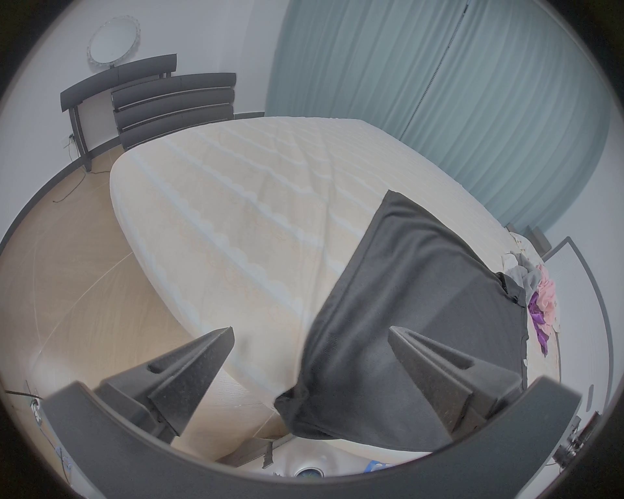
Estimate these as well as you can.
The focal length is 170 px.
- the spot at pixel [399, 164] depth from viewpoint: 0.566 m
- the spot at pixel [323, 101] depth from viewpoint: 1.371 m
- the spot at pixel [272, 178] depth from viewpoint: 0.271 m
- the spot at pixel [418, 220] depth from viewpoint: 0.314 m
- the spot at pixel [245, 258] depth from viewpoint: 0.176 m
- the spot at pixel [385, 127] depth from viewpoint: 1.210 m
